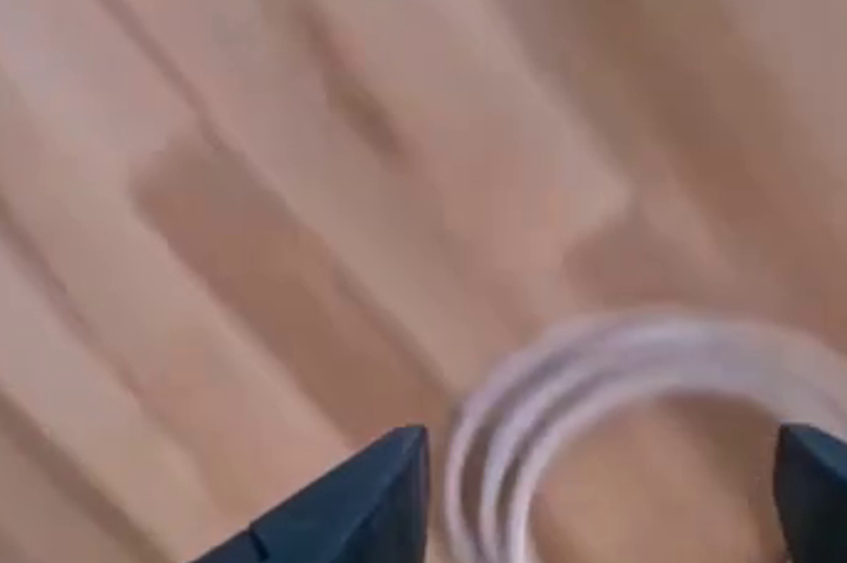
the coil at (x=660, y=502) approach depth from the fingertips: 14.8 cm
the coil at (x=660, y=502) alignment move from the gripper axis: right: 3.3 cm and down: 10.4 cm
